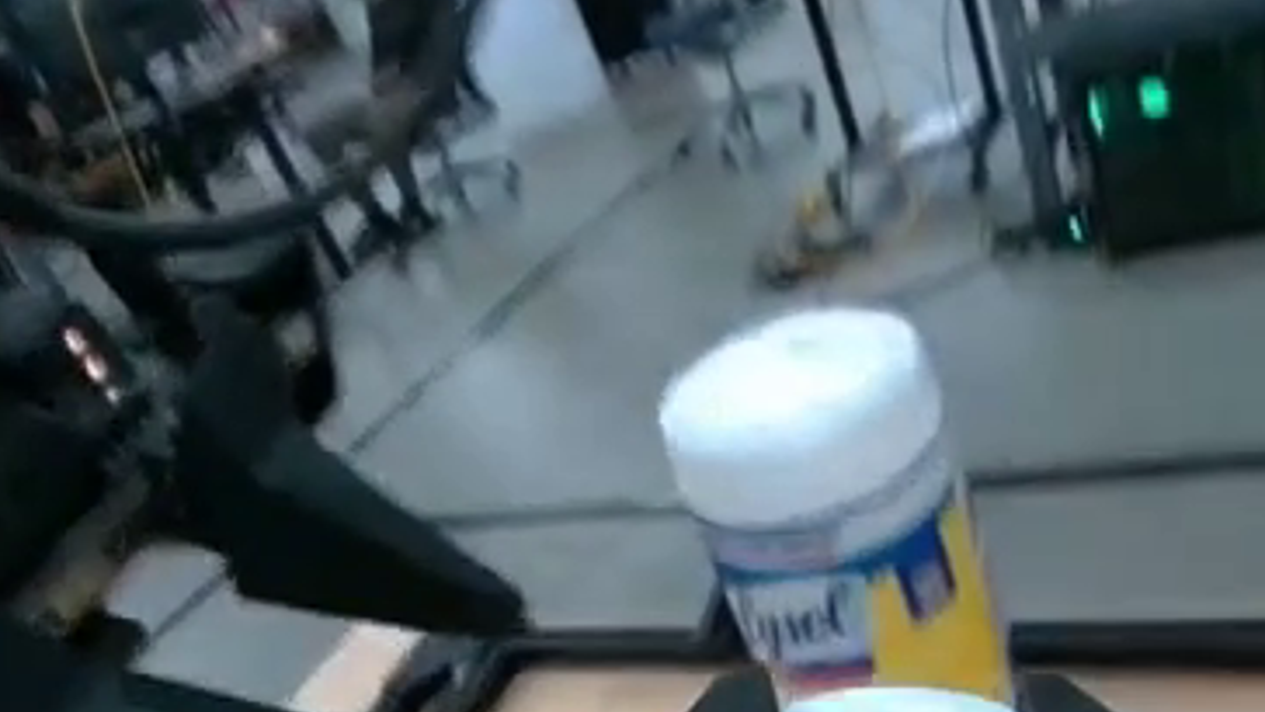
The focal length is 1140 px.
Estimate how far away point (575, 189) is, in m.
5.25
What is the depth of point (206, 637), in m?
2.85
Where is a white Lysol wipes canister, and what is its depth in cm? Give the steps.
Pixel: (808, 449)
Edges: (711, 555), (963, 491)
Apparent size = sqrt((963 - 711)**2 + (555 - 491)**2) = 260 px
True size ~ 9.6 cm
Distance = focal length * true size / apparent size = 1140 * 9.6 / 260 = 42.1 cm
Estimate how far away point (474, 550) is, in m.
2.77
